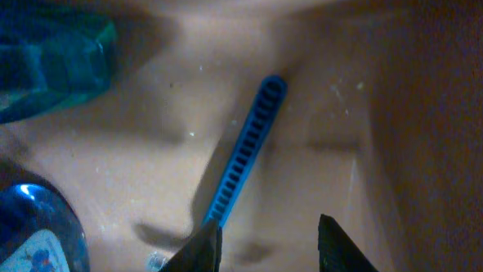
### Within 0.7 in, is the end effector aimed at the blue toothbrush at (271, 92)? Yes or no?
No.

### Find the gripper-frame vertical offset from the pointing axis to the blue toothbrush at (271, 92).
Up by 39 mm.

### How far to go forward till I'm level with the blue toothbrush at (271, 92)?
46 mm.

